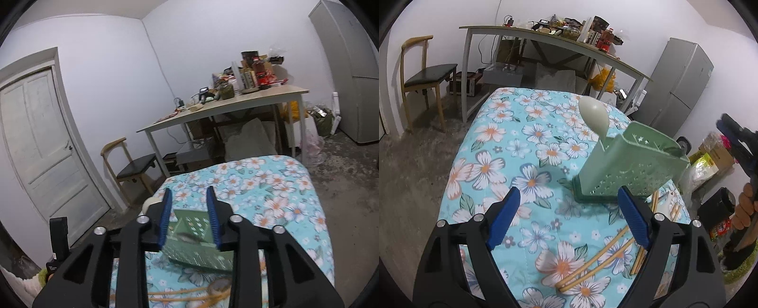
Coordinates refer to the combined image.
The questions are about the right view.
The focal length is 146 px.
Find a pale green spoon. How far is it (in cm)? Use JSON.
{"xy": [593, 114], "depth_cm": 18.7}
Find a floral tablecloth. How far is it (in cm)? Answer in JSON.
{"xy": [520, 146], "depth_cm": 27.6}
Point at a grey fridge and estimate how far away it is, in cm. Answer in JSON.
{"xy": [679, 87], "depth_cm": 136.3}
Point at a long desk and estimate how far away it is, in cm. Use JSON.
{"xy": [559, 41], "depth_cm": 60.4}
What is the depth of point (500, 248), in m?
0.137
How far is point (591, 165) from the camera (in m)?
0.216
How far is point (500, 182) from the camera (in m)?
0.205
